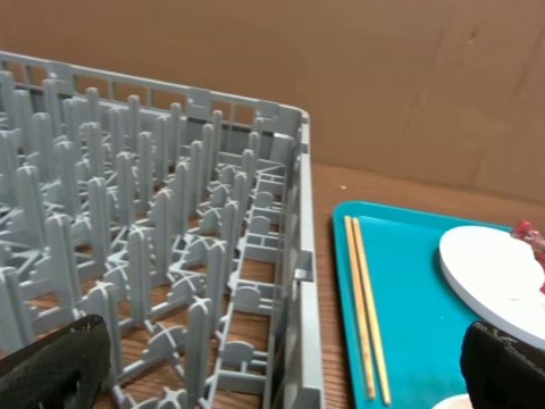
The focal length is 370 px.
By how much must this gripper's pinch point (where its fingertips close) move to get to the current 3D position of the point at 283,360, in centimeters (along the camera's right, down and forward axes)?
(0.4, 6.4, 13.6)

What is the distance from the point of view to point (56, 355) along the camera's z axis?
0.076m

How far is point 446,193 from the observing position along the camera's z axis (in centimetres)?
59.5

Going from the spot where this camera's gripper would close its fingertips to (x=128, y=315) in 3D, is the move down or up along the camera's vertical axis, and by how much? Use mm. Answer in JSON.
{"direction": "down", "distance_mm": 49}

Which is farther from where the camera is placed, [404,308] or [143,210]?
[143,210]

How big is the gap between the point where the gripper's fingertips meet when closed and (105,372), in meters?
0.048

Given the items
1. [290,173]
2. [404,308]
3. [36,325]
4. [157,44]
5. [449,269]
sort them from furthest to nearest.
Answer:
[157,44] → [290,173] → [449,269] → [404,308] → [36,325]

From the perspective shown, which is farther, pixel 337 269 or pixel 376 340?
pixel 337 269

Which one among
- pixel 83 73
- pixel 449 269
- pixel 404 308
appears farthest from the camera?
pixel 83 73

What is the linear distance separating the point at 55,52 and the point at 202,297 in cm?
49.8

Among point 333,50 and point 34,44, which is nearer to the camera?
point 333,50

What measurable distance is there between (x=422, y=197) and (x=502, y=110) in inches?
7.10

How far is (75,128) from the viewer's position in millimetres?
464

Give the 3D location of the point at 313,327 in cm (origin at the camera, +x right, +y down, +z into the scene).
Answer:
(2.0, 6.0, 18.0)

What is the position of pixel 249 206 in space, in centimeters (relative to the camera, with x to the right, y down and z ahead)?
(-2.8, 0.2, 45.6)

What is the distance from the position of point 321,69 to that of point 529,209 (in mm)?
417

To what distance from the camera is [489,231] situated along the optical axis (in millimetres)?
453

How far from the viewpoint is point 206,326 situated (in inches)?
7.77

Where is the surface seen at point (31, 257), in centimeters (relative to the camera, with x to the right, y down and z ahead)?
(-19.7, 4.3, 30.7)

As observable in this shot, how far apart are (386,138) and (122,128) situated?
39.4 centimetres

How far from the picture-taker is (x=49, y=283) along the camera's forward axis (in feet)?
0.943

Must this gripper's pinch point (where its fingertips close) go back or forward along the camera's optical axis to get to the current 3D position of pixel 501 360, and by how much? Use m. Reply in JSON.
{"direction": "back", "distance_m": 0.018}

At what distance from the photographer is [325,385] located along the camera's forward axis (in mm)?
268

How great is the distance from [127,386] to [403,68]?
0.522m

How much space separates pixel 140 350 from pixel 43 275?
101 mm

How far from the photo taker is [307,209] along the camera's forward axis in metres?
0.276

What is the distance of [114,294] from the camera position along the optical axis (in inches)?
7.71
